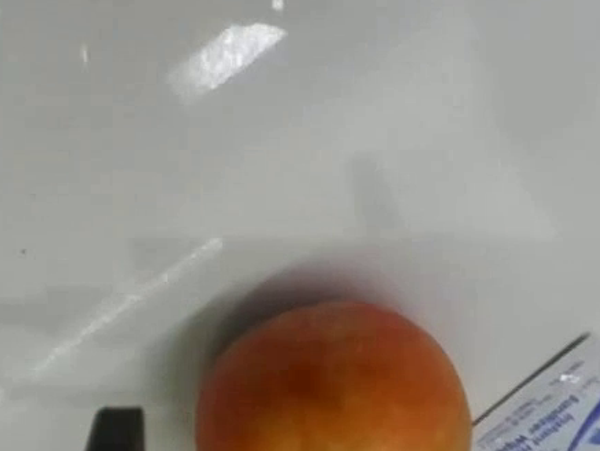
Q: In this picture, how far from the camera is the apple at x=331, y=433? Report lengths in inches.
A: 10.1 inches
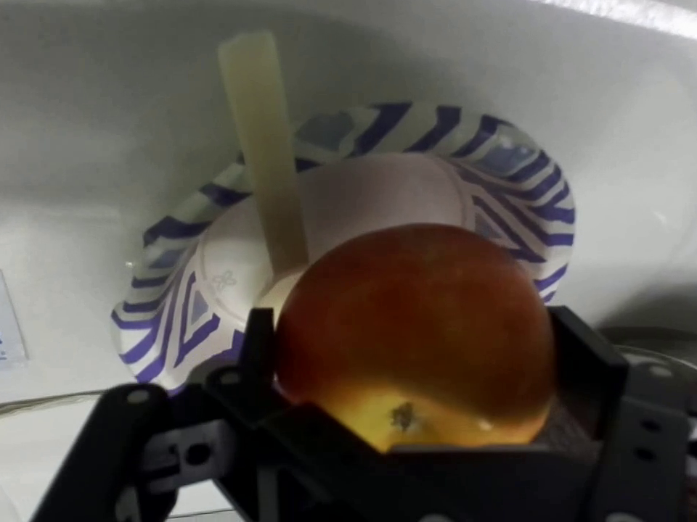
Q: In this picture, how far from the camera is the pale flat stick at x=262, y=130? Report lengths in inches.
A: 4.2 inches
